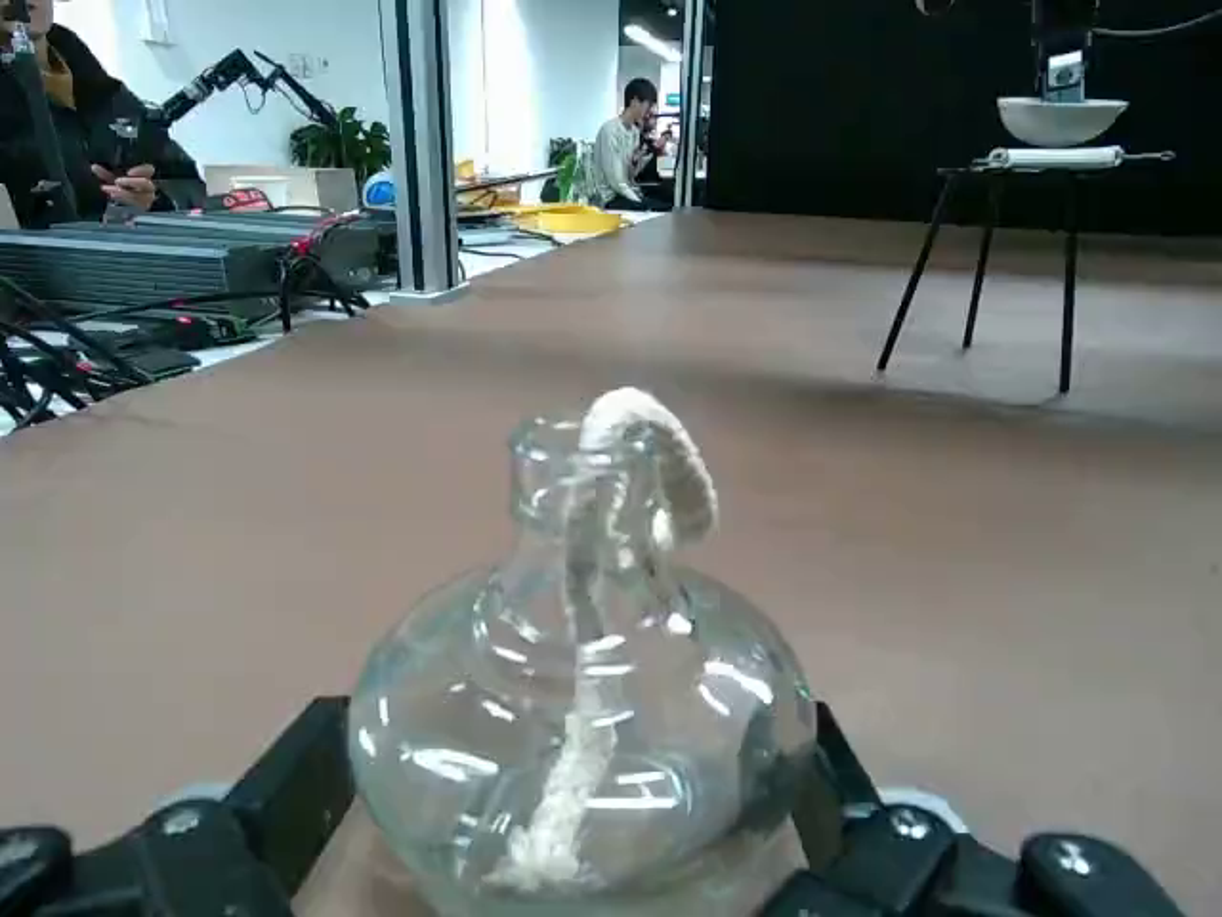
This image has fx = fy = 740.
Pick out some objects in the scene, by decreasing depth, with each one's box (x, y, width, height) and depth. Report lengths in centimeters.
- yellow plastic tray: [502, 204, 126, 31]; 129.9 cm
- white ceramic bowl: [997, 97, 131, 50]; 41.3 cm

